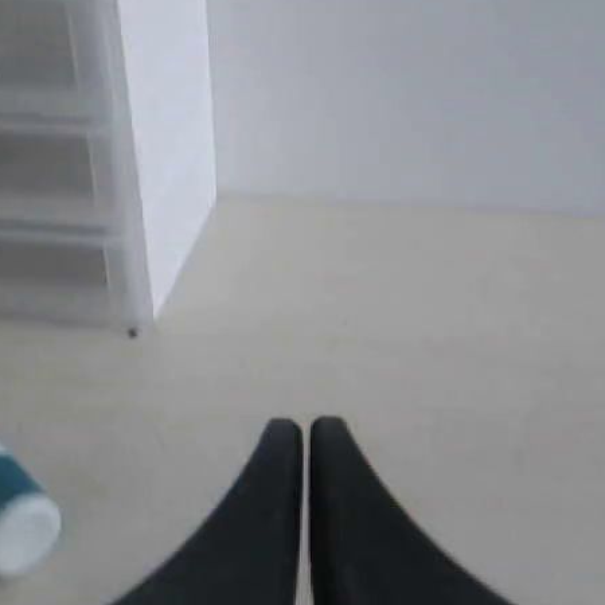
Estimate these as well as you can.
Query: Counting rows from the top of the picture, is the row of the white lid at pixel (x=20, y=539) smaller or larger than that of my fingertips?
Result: larger
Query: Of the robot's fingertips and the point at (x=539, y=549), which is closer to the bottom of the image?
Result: the point at (x=539, y=549)
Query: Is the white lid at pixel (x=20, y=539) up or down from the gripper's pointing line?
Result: down
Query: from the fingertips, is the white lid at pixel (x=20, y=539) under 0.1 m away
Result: no
